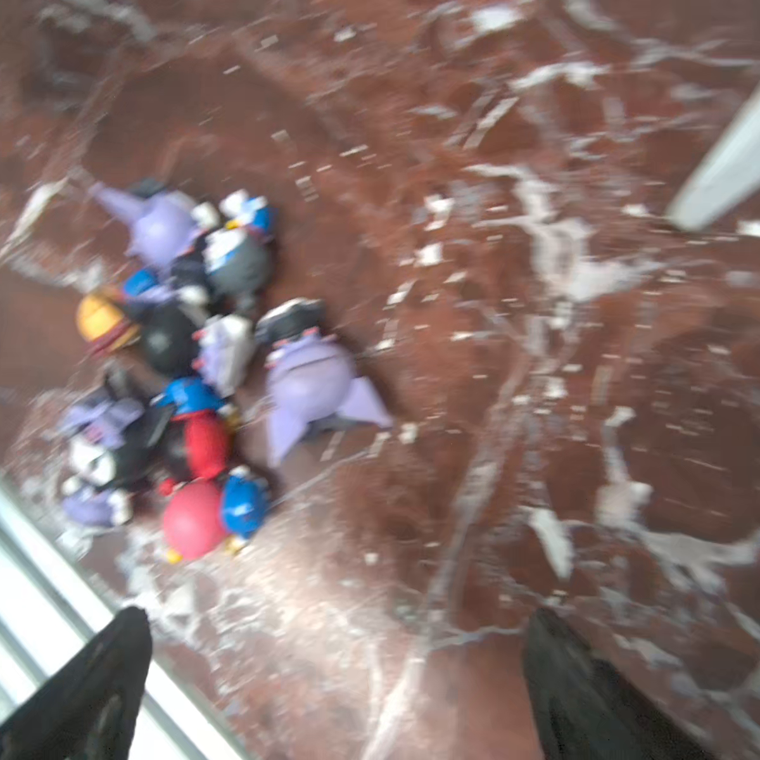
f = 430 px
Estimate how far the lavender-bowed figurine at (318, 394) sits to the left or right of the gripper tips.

left 0.3 centimeters

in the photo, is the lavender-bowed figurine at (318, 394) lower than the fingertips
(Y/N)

N

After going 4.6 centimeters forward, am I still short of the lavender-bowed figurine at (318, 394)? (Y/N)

Y

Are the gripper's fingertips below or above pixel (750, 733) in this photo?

above

